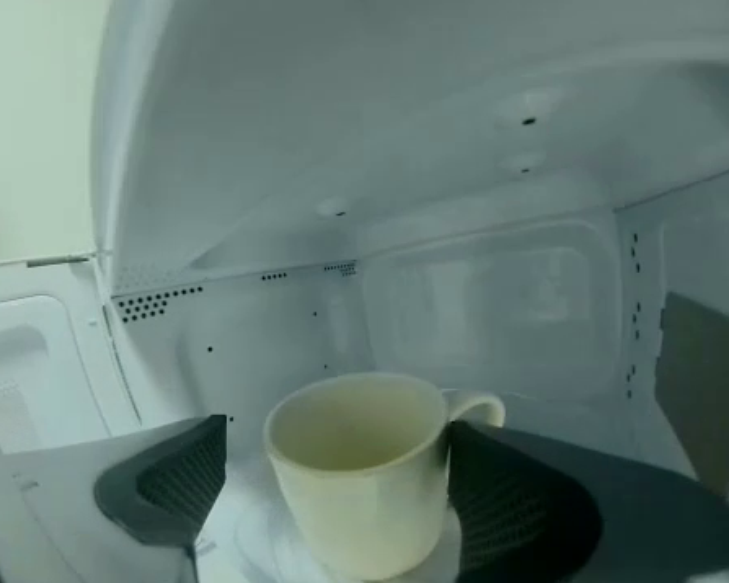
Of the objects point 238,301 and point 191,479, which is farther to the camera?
point 238,301

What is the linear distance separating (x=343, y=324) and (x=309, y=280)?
0.260 feet

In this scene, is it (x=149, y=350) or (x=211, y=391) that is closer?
(x=149, y=350)

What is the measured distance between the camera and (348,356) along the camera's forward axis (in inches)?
12.73

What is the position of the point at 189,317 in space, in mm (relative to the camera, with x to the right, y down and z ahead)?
(-134, 19, 163)

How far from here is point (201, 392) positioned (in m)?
0.159

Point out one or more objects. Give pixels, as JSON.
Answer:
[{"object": "cream cup", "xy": [357, 466]}]

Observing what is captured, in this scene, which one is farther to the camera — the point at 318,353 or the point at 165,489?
the point at 318,353

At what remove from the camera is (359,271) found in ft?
1.135

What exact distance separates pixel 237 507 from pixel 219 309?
0.536 ft

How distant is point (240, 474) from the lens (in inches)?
6.38

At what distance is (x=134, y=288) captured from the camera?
122 mm

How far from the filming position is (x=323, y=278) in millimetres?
304

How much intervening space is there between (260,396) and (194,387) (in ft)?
0.219

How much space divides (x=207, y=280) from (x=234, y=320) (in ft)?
0.139

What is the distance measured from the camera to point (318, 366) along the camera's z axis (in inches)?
11.11

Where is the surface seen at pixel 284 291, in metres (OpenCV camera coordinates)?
(-0.085, 0.000, 0.253)

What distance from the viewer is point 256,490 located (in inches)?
6.10
